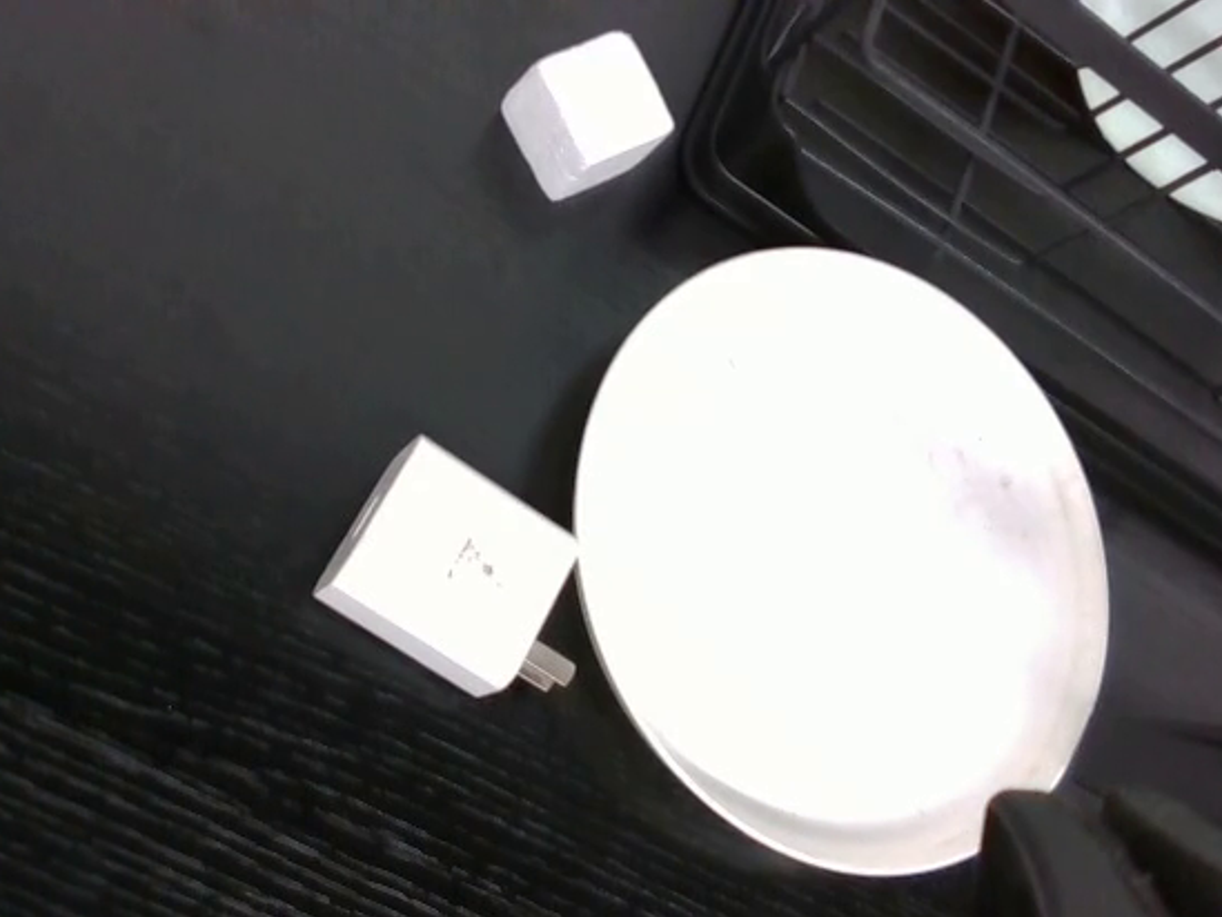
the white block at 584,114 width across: 4.5 cm.
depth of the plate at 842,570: 42.8 cm.
